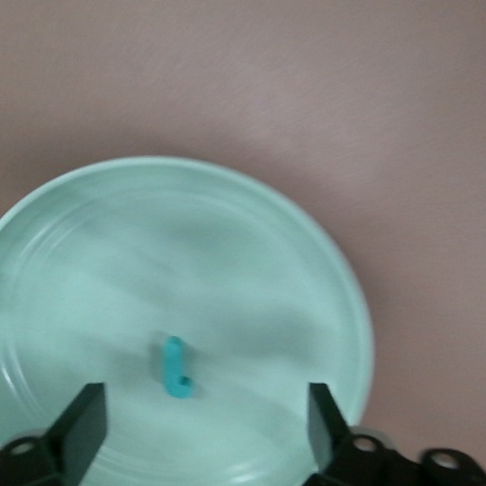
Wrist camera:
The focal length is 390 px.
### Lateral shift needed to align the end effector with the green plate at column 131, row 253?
Left: 4.0 cm.

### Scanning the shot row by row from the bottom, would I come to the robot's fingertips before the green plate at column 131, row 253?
Yes.

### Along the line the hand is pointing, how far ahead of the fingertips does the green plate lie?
Approx. 3.5 cm.

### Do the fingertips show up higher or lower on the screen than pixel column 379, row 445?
Higher.

